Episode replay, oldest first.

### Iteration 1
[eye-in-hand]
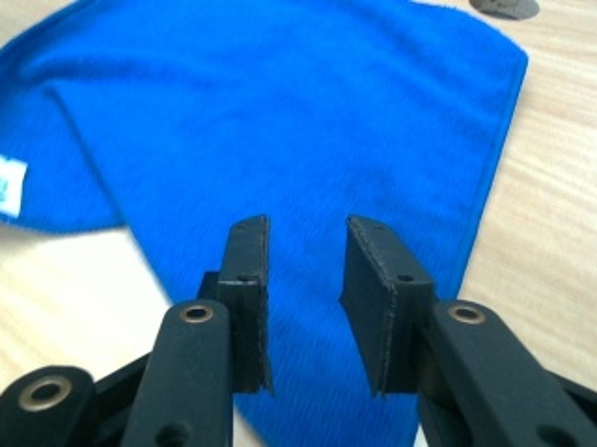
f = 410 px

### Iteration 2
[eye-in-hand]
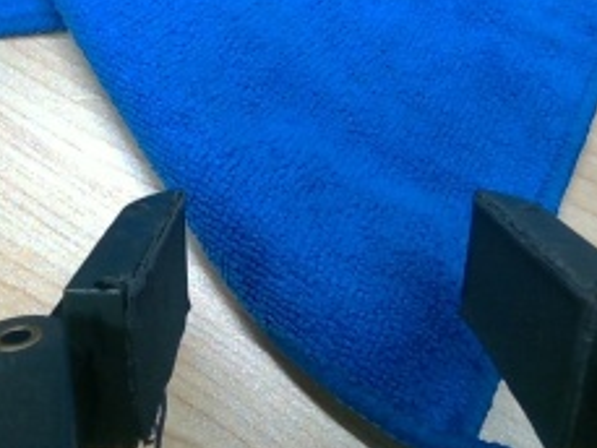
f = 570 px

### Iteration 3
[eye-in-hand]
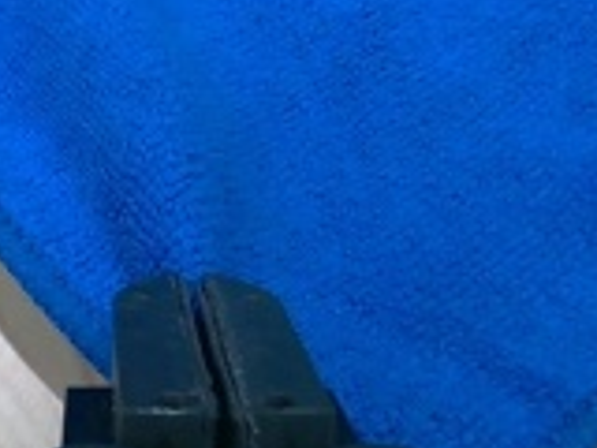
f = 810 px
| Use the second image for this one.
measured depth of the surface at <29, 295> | 125 mm. |
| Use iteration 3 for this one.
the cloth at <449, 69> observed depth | 160 mm. |

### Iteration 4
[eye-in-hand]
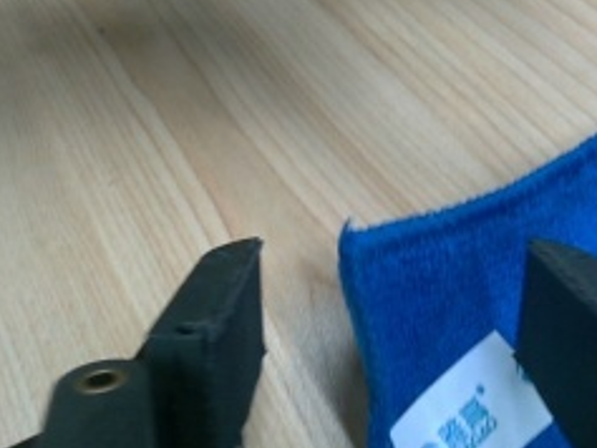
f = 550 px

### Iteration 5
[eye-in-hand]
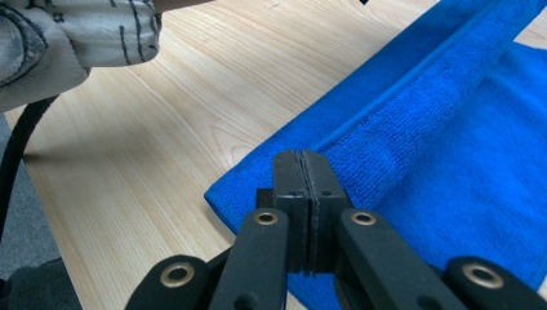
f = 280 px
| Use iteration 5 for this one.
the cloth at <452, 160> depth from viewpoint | 189 mm. |

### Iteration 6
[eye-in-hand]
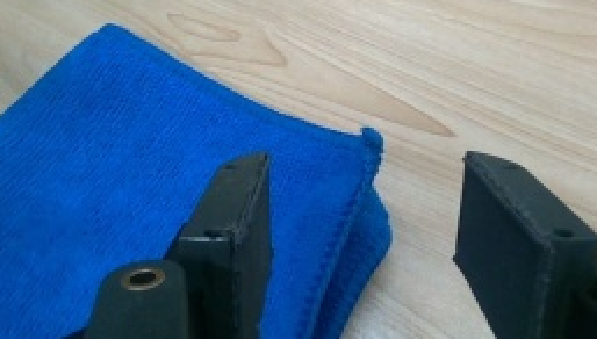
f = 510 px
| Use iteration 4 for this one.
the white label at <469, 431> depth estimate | 103 mm. |
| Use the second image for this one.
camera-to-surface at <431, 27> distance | 162 mm. |
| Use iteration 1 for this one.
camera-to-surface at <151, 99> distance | 232 mm. |
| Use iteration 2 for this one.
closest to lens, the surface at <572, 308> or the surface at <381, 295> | The surface at <572, 308>. |
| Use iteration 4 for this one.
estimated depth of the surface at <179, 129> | 162 mm. |
